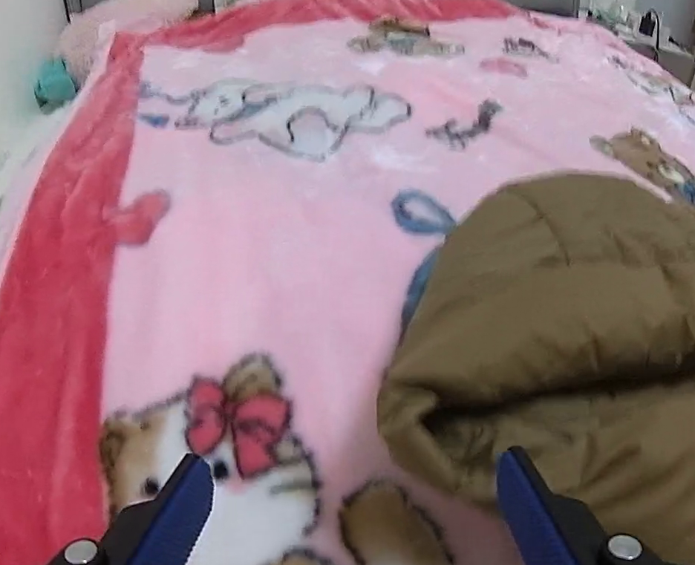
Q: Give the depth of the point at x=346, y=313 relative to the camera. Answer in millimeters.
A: 311
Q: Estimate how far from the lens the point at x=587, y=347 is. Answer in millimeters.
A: 185
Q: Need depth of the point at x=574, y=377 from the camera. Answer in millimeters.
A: 188
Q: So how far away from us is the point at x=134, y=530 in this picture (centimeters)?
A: 7.5
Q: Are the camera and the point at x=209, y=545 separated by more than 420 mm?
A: No.
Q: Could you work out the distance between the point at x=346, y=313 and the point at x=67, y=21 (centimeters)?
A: 128.1
